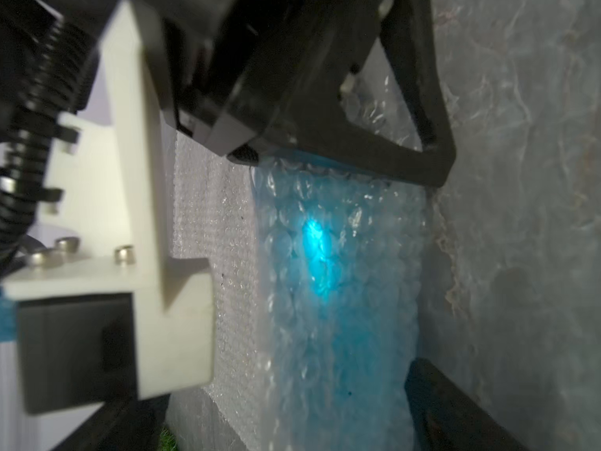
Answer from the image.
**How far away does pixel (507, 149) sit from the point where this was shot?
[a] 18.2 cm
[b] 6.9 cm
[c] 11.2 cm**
c

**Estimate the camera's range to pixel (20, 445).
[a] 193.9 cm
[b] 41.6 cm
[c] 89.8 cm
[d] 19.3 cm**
b

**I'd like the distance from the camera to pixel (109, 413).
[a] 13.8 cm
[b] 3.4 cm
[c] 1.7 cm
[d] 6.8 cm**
d

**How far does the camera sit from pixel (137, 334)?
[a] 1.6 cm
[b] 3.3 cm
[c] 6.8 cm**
c

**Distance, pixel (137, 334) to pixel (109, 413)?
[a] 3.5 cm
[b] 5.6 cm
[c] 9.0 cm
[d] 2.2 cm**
d

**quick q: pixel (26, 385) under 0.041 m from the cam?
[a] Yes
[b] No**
b

